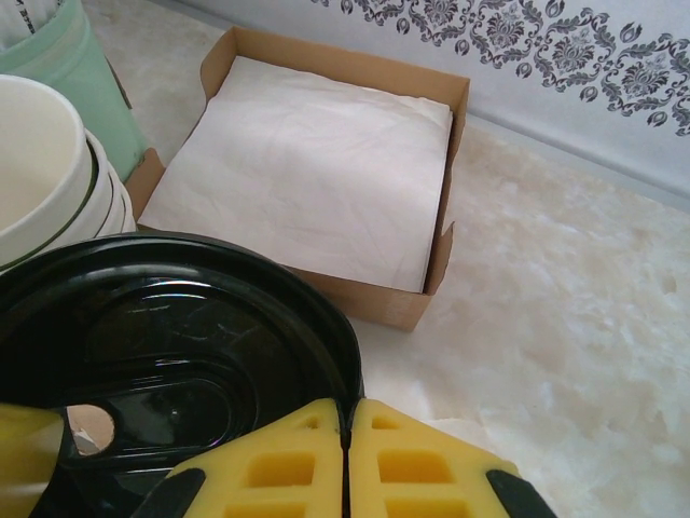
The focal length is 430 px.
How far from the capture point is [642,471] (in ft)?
0.858

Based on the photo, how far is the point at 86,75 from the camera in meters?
0.220

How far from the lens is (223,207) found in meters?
0.299

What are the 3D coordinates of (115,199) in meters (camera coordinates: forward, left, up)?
(0.184, 0.100, 0.028)

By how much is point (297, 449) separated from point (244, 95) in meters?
0.341

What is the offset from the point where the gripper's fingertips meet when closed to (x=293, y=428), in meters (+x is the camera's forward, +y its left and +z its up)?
(-0.017, 0.010, 0.005)

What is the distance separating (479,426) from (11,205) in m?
0.278

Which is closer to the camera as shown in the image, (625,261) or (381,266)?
(381,266)

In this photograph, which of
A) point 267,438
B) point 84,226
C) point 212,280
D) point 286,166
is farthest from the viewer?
point 286,166

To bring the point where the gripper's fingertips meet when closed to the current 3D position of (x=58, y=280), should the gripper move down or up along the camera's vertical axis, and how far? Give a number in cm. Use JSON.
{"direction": "up", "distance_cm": 3.1}

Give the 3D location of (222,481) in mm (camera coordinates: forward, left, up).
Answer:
(60, 18, -31)

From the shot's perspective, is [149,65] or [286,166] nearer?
[286,166]

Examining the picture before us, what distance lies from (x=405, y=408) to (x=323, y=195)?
0.513ft

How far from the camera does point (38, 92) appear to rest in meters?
0.167

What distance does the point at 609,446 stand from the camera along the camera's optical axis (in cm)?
26.7

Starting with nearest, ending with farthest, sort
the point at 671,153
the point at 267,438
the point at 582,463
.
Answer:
the point at 267,438 < the point at 582,463 < the point at 671,153

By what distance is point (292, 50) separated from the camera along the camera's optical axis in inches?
14.24

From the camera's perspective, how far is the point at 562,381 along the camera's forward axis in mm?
286

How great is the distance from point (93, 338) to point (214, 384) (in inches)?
1.51

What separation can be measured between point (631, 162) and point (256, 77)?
35.2cm

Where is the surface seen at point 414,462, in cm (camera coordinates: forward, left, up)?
(7.1, -1.2, -3.3)

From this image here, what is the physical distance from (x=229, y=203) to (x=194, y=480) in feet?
0.849

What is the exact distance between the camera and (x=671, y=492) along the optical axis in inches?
10.10

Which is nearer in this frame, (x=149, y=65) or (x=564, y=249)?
(x=564, y=249)

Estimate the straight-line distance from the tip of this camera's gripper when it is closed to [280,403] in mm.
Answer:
42

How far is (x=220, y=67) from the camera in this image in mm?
356

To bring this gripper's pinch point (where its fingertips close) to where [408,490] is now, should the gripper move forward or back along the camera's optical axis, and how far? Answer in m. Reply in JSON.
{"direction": "back", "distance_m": 0.035}
